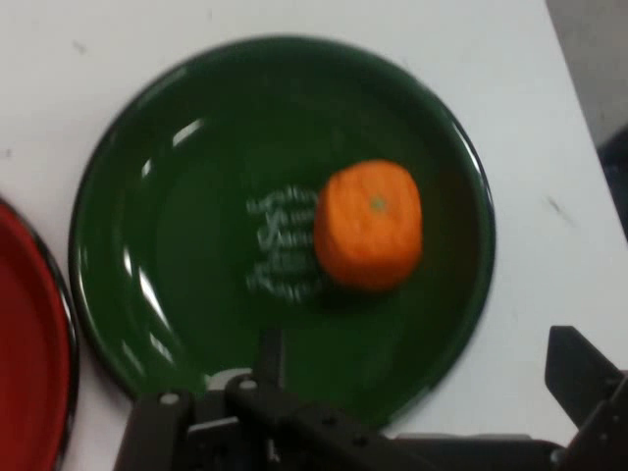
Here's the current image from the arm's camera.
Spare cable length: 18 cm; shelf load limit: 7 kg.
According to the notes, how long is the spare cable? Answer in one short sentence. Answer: The spare cable is 18 cm long.
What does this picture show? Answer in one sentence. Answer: A rounded orange object sits on a dark green plate with white lettering, with part of a red dish to the left and a black gripper at the bottom, all over a white surface.
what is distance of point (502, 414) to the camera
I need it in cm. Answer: Along the camera's viewing axis, point (502, 414) is 31.8 centimeters out.
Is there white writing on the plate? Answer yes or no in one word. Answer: Yes
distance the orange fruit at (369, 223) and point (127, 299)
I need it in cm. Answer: The vector from the orange fruit at (369, 223) to point (127, 299) has a length of 13.6 centimeters.
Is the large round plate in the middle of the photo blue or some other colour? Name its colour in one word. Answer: Green
